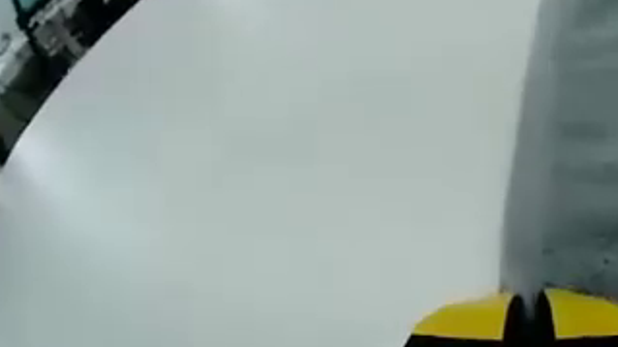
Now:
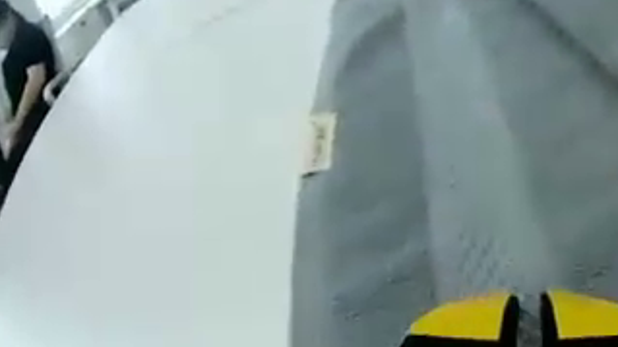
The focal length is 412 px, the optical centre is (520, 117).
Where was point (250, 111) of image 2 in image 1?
[460, 26]
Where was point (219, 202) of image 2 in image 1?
[419, 100]
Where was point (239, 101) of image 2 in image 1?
[444, 14]
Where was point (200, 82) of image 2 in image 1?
out of view
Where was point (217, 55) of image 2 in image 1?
out of view
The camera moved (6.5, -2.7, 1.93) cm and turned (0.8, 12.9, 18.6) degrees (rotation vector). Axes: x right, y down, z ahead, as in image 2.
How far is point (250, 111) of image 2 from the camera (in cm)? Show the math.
In image 1: (460, 26)
Lens distortion: too large to triangulate
Depth ≈ 23.1 cm
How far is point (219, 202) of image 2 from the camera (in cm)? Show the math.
In image 1: (419, 100)
Lens distortion: too large to triangulate
Depth ≈ 17.6 cm
